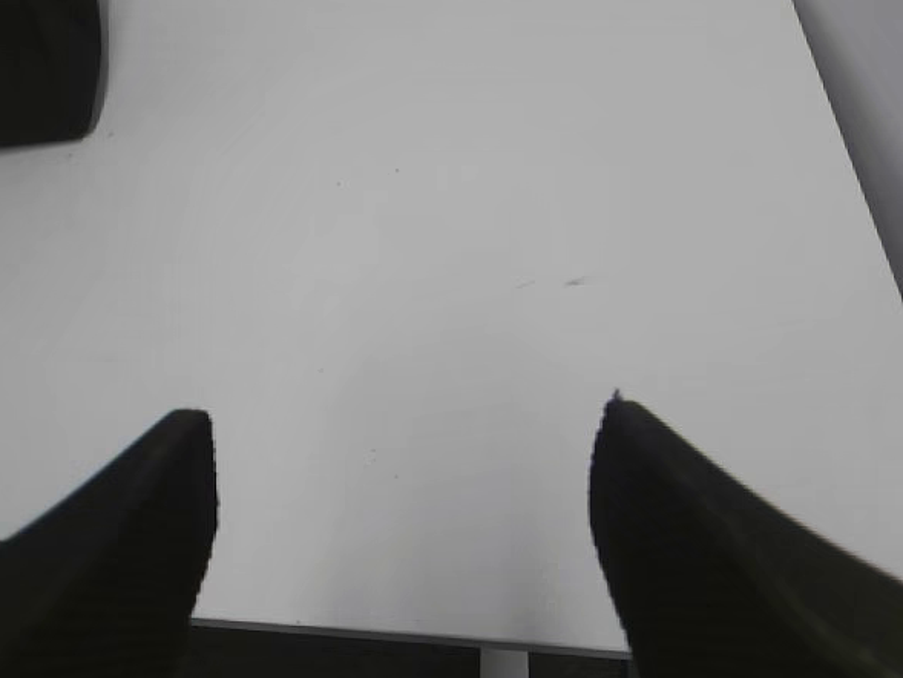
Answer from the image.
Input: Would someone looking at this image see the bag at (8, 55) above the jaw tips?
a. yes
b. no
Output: a
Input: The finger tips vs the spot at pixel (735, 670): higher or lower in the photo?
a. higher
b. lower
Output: a
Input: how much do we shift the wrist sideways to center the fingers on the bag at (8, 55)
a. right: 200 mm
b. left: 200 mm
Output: b
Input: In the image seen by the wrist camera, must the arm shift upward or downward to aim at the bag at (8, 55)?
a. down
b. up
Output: b
